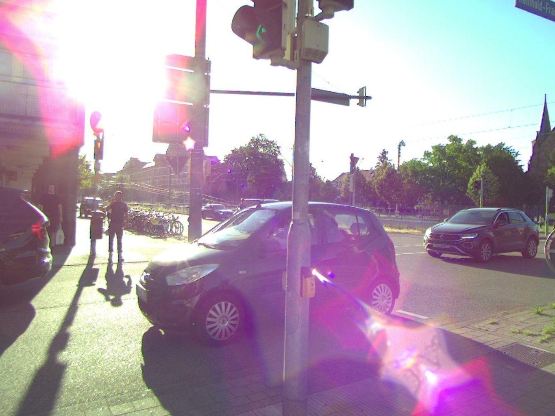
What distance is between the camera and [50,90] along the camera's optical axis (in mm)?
10831

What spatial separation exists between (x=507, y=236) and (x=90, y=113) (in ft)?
41.4

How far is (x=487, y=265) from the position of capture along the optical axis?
10639mm

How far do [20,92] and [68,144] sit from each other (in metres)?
2.09

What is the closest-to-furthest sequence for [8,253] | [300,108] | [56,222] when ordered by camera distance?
1. [300,108]
2. [8,253]
3. [56,222]

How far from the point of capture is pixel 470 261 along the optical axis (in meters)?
11.3

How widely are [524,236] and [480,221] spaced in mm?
1933

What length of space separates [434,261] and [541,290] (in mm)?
3675

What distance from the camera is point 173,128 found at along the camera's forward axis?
14.6 m

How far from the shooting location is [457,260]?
11584 millimetres

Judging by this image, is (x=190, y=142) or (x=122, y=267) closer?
(x=122, y=267)

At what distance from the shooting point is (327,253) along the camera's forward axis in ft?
16.6

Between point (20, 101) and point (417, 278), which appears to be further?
point (20, 101)

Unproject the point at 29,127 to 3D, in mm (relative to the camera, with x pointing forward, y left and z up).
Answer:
(11191, 7196, 2236)

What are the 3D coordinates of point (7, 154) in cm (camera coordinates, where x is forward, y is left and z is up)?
(1716, 1206, 228)

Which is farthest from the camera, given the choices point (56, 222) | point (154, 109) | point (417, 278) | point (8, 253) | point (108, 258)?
point (154, 109)

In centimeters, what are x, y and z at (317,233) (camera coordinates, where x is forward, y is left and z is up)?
(540, -52, -32)

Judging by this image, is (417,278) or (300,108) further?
(417,278)

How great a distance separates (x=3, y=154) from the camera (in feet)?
56.1

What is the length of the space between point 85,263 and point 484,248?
11004mm

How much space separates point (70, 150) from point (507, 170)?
86.5 m

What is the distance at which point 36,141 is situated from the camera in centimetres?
1239

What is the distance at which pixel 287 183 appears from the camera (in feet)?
8.62
